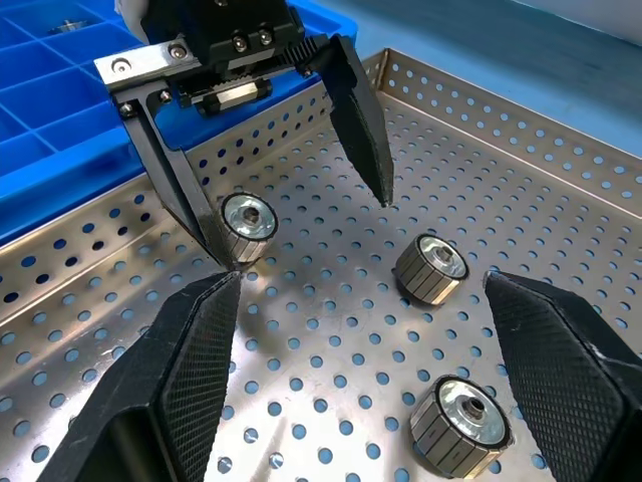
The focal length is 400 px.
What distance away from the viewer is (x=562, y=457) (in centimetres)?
6.9

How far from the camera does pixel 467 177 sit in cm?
30.2

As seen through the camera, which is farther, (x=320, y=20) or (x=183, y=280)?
(x=320, y=20)

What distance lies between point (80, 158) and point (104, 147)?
0.039 ft

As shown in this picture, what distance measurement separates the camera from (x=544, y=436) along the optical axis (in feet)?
0.246

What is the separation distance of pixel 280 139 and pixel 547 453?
0.835 feet

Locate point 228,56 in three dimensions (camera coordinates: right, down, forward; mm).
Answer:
(-31, -66, 141)

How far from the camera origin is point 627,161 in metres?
0.282

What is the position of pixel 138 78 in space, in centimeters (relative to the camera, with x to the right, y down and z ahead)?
(-6.1, -5.6, 13.6)

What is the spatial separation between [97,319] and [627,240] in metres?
0.339

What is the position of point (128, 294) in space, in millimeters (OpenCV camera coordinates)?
(-96, 29, 204)

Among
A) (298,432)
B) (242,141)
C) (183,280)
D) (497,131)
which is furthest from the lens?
(497,131)

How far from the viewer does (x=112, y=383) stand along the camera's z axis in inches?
2.38

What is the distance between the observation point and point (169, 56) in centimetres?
13.9

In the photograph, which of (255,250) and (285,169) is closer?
(255,250)

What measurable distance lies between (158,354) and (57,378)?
0.484 feet

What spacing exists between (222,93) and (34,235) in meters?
0.109

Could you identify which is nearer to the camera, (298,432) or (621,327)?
(298,432)

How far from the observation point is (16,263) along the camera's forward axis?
0.585ft

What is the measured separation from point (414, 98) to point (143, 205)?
251mm

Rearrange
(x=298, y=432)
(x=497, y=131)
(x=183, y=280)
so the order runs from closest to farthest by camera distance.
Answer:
(x=298, y=432) < (x=183, y=280) < (x=497, y=131)

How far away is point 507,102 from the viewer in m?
0.312

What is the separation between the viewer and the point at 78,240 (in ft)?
0.652
